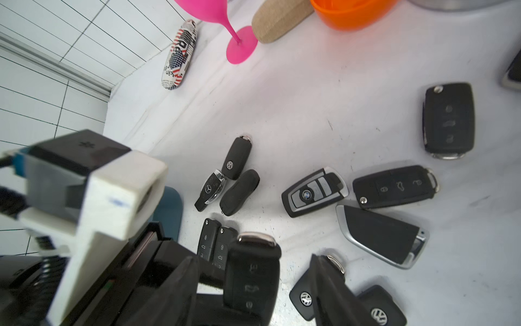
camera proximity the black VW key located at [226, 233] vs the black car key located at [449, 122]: the black car key
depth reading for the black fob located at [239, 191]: 26.9 cm
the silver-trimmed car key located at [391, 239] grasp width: 3.8 cm
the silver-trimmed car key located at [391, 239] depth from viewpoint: 17.5 cm
